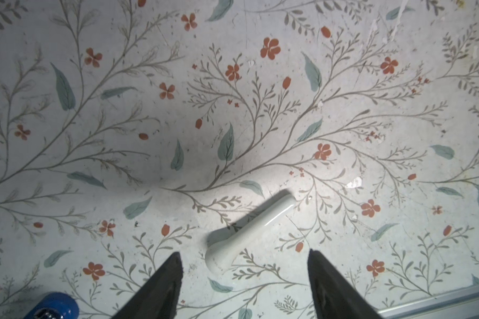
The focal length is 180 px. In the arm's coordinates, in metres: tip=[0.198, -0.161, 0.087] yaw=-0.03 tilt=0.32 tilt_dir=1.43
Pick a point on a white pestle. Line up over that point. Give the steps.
White pestle: pixel (222, 251)
Going straight down, the gripper lands at: (240, 204)
Error right in the picture: about -0.017 m
Error up in the picture: about -0.040 m
Picture right, in the arm's axes = (cos(yaw), sin(yaw)) = (cos(-0.03), sin(-0.03)) = (1.000, -0.030)
Picture up, in the arm's axes = (-sin(yaw), cos(yaw)) = (0.030, 1.000)
Move = error right * picture right + error up * picture up = -0.017 * (1.000, -0.030) + (-0.040) * (0.030, 1.000) = (-0.018, -0.039) m
New position = tip + move = (0.198, -0.161) + (-0.018, -0.039) = (0.180, -0.200) m
Length of the move = sqrt((-0.018)^2 + (-0.039)^2) = 0.043 m
Lined up before moving (within 0.02 m)? 0.043 >= 0.02, so no
